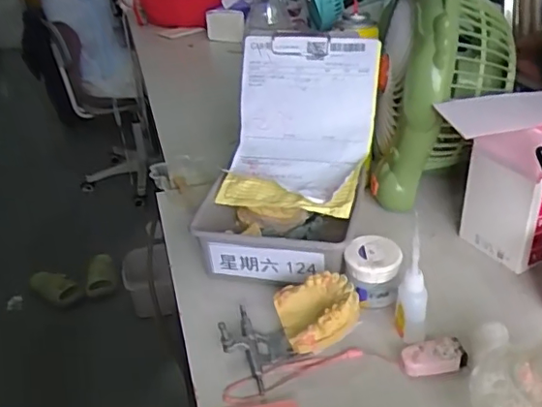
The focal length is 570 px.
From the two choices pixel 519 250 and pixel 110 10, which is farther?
pixel 110 10

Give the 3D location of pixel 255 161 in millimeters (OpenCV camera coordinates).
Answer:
(-16, -45, 613)

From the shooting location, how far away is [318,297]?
47.7cm

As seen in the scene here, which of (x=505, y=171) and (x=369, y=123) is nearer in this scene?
(x=505, y=171)

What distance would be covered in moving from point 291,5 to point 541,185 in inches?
33.18

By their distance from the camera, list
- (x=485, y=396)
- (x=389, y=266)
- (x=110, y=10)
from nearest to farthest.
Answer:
(x=485, y=396)
(x=389, y=266)
(x=110, y=10)

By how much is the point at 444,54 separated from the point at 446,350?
0.274m

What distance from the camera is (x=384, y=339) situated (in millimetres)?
484

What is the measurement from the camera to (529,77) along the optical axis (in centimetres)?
64.3

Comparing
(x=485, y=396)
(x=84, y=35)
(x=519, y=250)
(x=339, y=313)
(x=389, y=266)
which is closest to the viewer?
(x=485, y=396)

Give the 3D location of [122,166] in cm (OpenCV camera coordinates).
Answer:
(-59.5, -14.9, 229.7)

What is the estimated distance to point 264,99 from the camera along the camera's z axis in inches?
24.67

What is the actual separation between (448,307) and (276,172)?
216 mm

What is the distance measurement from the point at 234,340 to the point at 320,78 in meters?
0.296

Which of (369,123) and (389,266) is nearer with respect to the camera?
(389,266)

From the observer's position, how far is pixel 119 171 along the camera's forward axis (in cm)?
231.7

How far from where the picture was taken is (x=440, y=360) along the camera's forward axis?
0.451 metres

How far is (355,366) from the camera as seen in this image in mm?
458

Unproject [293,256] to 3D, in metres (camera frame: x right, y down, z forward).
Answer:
(0.021, 0.048, 0.519)

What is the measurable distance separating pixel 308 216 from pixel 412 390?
0.717ft

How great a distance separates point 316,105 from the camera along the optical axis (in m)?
0.613

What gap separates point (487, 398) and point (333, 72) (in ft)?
1.188

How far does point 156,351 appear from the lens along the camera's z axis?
166.2 cm
